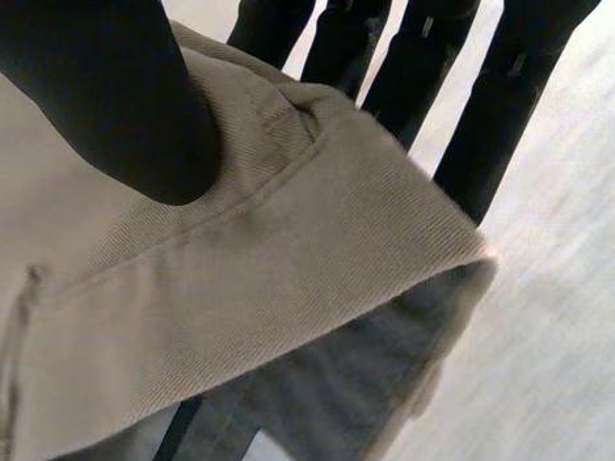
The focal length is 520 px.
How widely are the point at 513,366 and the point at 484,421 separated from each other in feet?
0.198

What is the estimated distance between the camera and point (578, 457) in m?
0.476

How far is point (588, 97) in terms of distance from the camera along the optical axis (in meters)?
0.579

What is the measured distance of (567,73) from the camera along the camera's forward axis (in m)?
0.586

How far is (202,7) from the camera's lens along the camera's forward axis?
0.601 metres

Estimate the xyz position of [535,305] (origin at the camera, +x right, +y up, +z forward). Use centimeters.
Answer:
(23.0, -7.6, 52.7)

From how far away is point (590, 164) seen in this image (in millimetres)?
563

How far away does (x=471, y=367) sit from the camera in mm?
512

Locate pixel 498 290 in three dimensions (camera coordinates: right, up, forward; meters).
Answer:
(0.197, -0.062, 0.539)

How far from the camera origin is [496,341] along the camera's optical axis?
0.519m

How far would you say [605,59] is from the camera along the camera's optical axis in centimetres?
58.3

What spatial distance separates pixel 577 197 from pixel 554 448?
25.6cm
